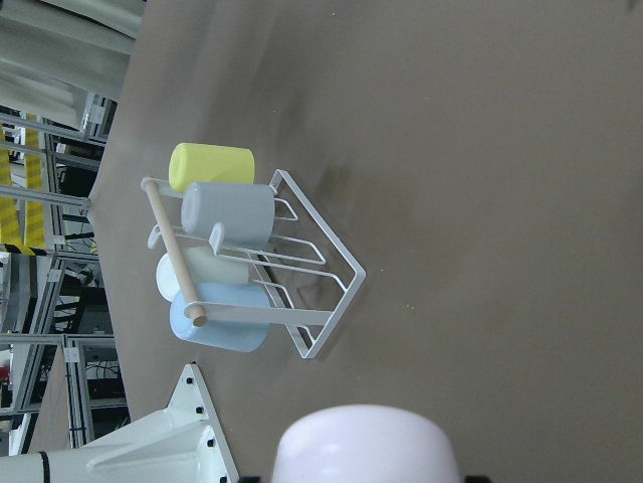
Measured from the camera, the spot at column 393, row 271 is 18.2 in away.
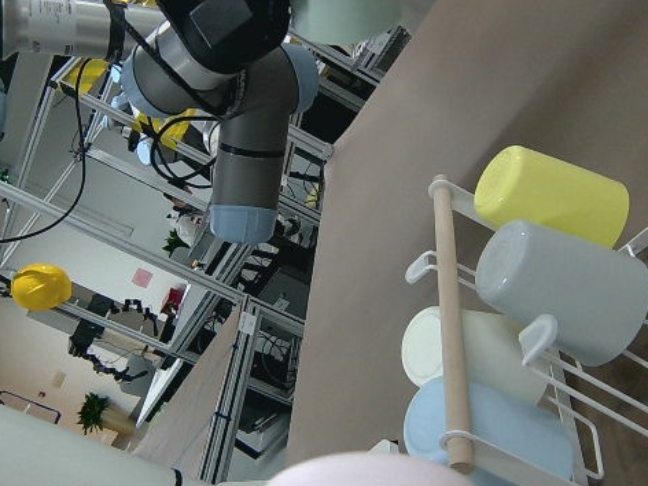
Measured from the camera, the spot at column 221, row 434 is 65.7 in away.
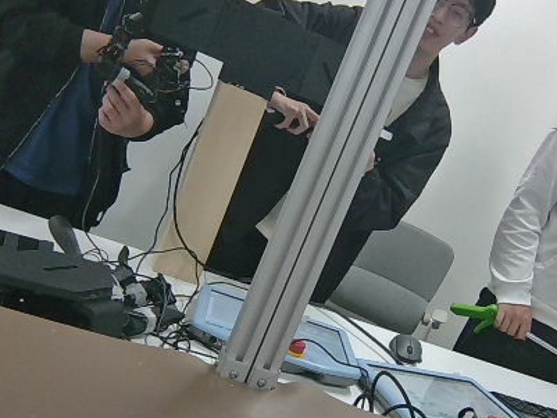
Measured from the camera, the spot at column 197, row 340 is 41.2 in away.
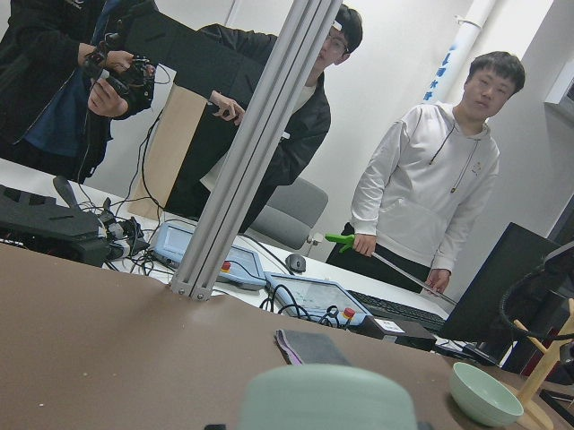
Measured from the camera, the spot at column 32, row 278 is 22.3 in away.
